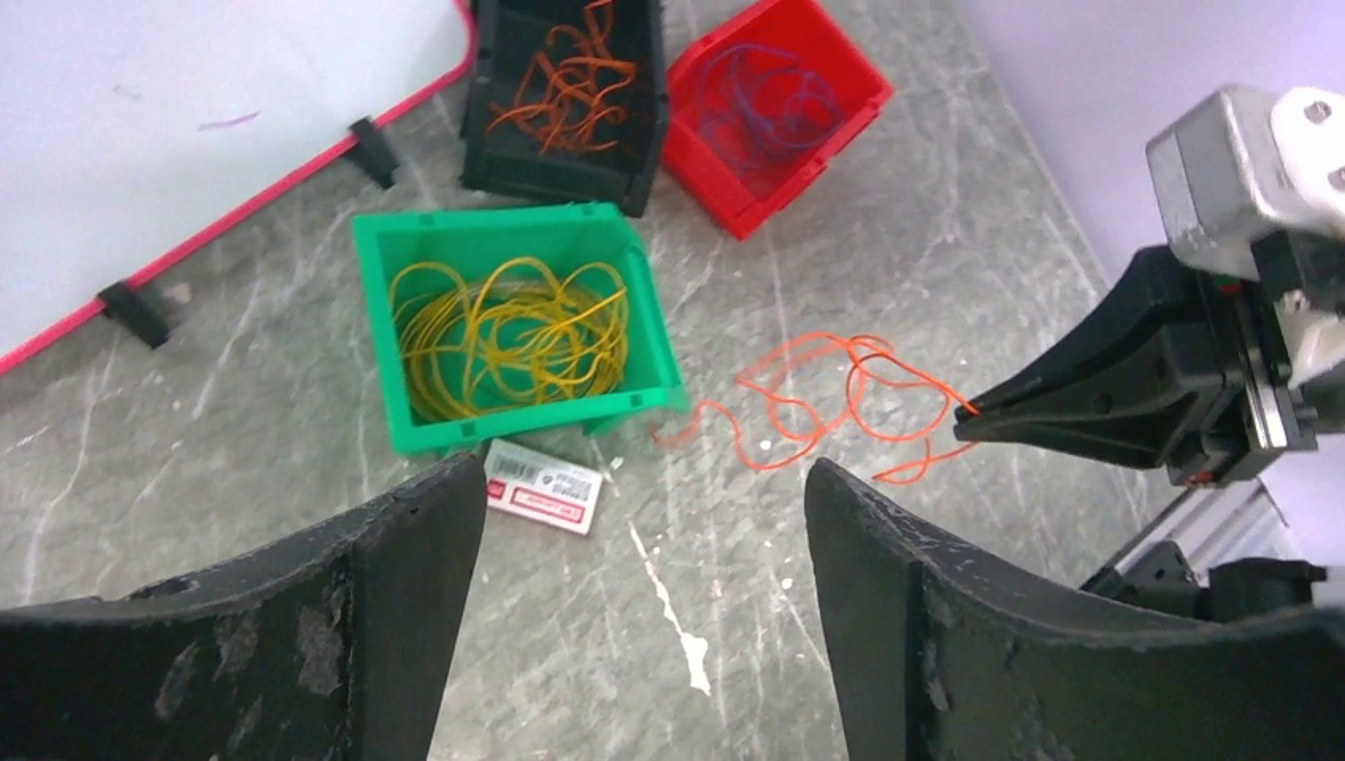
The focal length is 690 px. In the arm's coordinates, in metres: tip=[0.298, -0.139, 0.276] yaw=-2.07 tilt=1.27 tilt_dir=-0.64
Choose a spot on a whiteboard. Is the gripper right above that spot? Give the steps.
Whiteboard: pixel (180, 103)
Where the gripper would land: (464, 567)
Error right in the image ≈ -0.167 m
Error up in the image ≈ 0.203 m
Image right, in the arm's axes = (cos(yaw), sin(yaw)) = (cos(-2.07), sin(-2.07)) = (-0.479, -0.878)
Image up, in the arm's axes = (-sin(yaw), cos(yaw)) = (0.878, -0.479)
Move = error right × image right + error up × image up = -0.167 × (-0.479, -0.878) + 0.203 × (0.878, -0.479) = (0.258, 0.049) m
Goal = tip + move = (0.298, -0.139) + (0.258, 0.049) = (0.556, -0.090) m
Length of the move = √(0.258² + 0.049²) = 0.263 m
Lined up (within 0.02 m)? 0.263 ≥ 0.02, so no
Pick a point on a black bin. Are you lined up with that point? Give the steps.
Black bin: pixel (557, 175)
Where the gripper would land: (464, 567)
Error right in the image ≈ 0.025 m
Error up in the image ≈ 0.239 m
Image right, in the arm's axes = (cos(yaw), sin(yaw)) = (cos(-2.07), sin(-2.07)) = (-0.479, -0.878)
Image up, in the arm's axes = (-sin(yaw), cos(yaw)) = (0.878, -0.479)
Move = error right × image right + error up × image up = 0.025 × (-0.479, -0.878) + 0.239 × (0.878, -0.479) = (0.198, -0.136) m
Goal = tip + move = (0.298, -0.139) + (0.198, -0.136) = (0.496, -0.275) m
Length of the move = √(0.198² + (-0.136)²) = 0.240 m
Lined up (within 0.02 m)? 0.240 ≥ 0.02, so no
